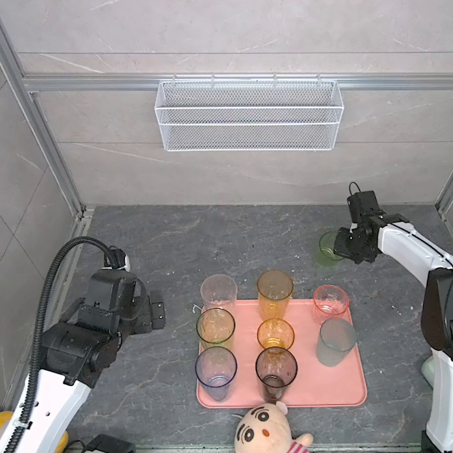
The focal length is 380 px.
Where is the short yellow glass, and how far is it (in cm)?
(273, 332), 91.0 cm
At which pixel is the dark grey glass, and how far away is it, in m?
(275, 376), 0.868 m
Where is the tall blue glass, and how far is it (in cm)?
(217, 369), 85.3 cm
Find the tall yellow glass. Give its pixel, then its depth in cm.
(278, 287), 87.4 cm
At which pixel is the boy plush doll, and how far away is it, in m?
(264, 430), 0.727 m
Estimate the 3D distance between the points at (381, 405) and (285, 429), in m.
0.246
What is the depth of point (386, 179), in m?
1.205
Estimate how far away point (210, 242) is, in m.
1.144
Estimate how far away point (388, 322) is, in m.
0.976
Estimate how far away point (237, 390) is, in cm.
86.5
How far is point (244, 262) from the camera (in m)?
1.098
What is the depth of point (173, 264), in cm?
109.4
